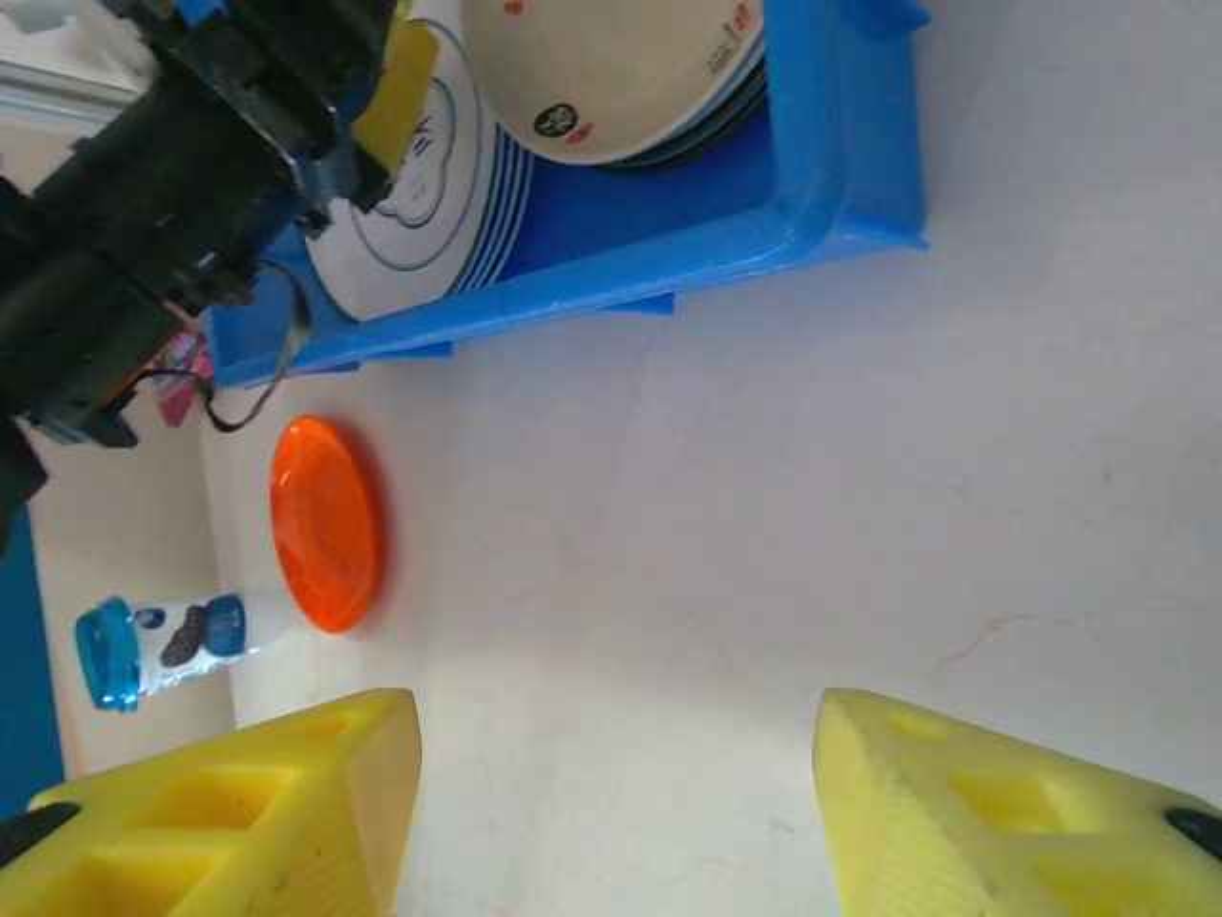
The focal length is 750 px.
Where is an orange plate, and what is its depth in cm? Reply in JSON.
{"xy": [329, 533], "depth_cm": 52.9}
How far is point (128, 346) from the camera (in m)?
0.229
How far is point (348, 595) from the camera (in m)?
0.511
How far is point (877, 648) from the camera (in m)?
0.260
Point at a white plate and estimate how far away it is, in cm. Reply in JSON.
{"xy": [592, 81], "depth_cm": 29.1}
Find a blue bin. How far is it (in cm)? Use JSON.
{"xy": [816, 182], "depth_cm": 16.0}
